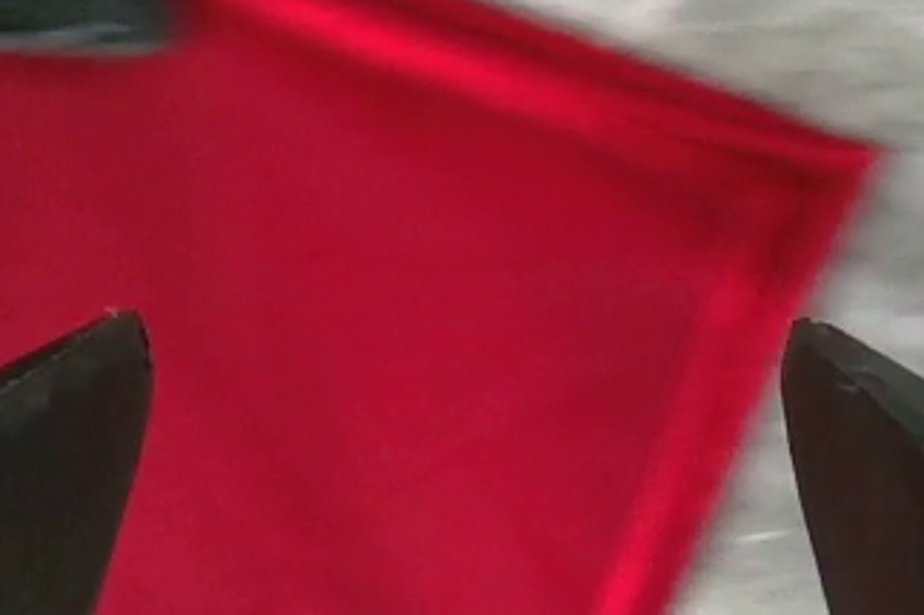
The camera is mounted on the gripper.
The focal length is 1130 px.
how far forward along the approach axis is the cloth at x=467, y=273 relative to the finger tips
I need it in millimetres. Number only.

55

